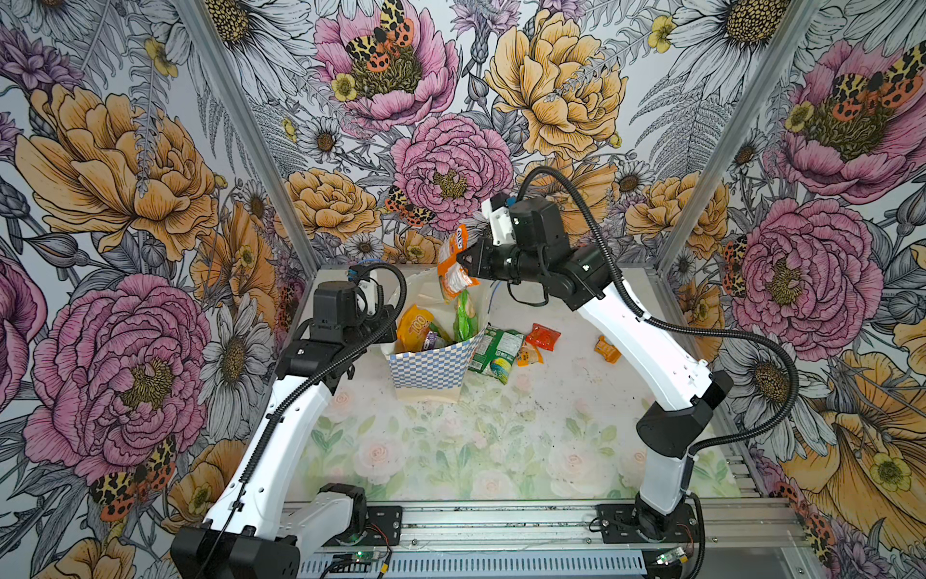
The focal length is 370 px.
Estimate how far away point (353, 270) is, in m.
0.64
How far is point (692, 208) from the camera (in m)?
1.08
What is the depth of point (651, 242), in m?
1.22
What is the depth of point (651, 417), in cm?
50.9
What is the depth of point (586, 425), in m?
0.90
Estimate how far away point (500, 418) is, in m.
0.90
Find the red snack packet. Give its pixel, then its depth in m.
(544, 337), 1.012 m
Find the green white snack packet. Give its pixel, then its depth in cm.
(495, 351), 98.5 cm
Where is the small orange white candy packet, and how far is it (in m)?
(529, 354), 0.991 m
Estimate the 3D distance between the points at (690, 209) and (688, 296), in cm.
26.6
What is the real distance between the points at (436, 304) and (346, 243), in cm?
41.2
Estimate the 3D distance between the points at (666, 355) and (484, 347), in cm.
57.0
